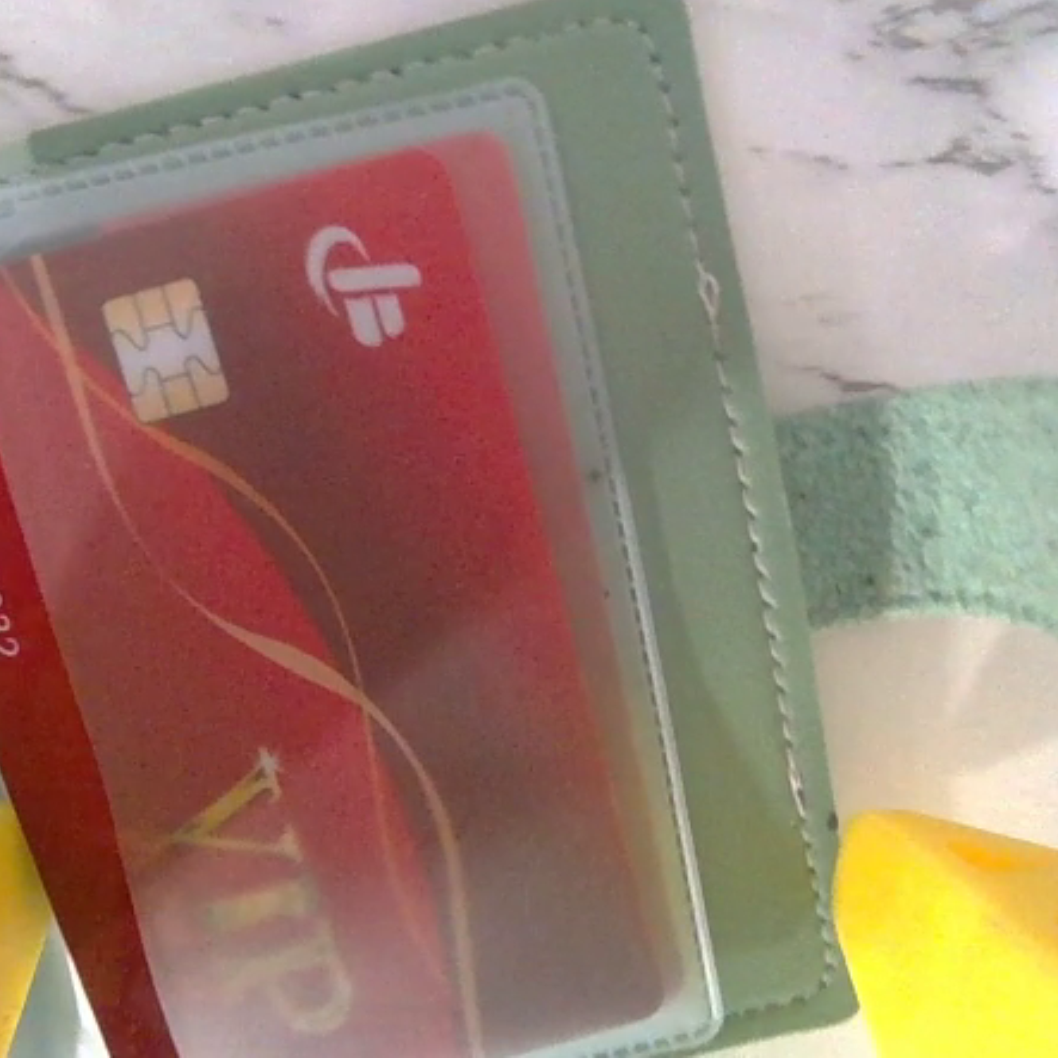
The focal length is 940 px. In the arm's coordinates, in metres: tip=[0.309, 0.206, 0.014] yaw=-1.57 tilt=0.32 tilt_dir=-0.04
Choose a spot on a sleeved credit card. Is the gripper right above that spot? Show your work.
Sleeved credit card: pixel (211, 474)
Spot straight below the gripper: (442, 855)
Offset right in the image ≈ -0.021 m
Offset up in the image ≈ 0.039 m
Image right, in the arm's axes = (cos(yaw), sin(yaw)) = (cos(-1.57), sin(-1.57)) = (0.001, -1.000)
Image up, in the arm's axes = (-sin(yaw), cos(yaw)) = (1.000, 0.001)
Move = offset right × image right + offset up × image up = -0.021 × (0.001, -1.000) + 0.039 × (1.000, 0.001) = (0.039, 0.021) m
Target = tip + move = (0.309, 0.206) + (0.039, 0.021) = (0.348, 0.227) m
Length of the move = √(0.039² + 0.021²) = 0.044 m
Lined up (within 0.02 m)? 0.044 ≥ 0.02, so no
